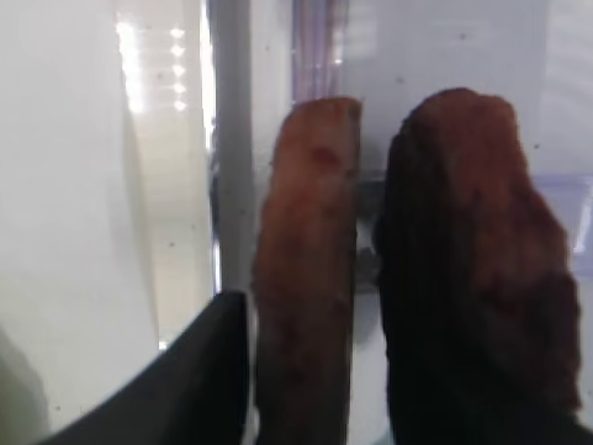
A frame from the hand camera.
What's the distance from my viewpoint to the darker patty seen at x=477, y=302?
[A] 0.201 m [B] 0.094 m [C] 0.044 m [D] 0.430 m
B
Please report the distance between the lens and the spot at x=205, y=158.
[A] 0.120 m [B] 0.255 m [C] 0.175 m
C
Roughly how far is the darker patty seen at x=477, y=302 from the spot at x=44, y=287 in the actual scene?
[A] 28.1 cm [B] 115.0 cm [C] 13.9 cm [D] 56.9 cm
C
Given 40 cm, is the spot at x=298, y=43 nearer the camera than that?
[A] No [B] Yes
B
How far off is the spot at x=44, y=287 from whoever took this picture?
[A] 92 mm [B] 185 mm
B
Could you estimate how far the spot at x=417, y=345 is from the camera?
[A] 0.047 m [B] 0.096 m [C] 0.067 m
B
